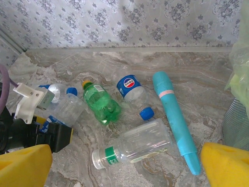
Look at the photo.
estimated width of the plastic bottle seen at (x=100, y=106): 5.7 centimetres.
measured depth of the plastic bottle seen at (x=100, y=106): 35.2 centimetres.
